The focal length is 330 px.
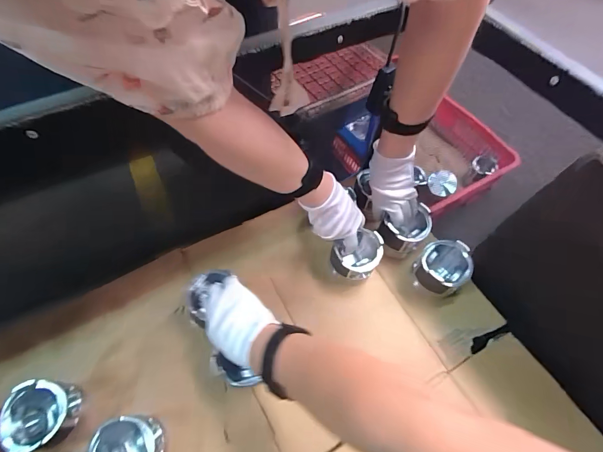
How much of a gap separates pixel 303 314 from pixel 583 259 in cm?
41.8

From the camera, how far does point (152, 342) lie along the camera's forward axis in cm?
53.8

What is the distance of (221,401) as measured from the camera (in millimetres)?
505

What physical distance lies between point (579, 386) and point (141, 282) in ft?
2.399

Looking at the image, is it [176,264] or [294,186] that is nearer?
[294,186]

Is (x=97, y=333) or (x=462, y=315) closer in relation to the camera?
(x=97, y=333)

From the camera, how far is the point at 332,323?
23.18 inches

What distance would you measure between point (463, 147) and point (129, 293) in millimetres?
1088

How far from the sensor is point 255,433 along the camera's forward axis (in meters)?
0.496

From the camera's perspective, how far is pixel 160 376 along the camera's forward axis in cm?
50.5

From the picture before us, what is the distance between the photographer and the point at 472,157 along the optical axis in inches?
43.75

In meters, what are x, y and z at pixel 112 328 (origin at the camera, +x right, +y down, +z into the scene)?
(-0.330, 0.179, 0.551)

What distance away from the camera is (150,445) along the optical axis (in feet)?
1.366

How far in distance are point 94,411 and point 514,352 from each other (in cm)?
67.9

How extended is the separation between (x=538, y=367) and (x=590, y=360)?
0.082 m

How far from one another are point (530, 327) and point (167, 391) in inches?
22.98

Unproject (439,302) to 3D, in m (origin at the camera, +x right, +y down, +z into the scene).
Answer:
(0.250, 0.140, 0.614)

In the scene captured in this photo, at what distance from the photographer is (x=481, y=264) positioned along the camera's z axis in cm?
61.7

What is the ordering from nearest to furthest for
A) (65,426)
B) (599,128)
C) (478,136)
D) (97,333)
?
(599,128)
(65,426)
(97,333)
(478,136)

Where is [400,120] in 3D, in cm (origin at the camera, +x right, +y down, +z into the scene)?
(13.2, -14.3, 44.8)

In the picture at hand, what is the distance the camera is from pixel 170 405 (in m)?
0.481

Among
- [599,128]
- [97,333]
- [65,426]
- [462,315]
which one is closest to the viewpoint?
[599,128]

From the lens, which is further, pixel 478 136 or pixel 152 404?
pixel 478 136
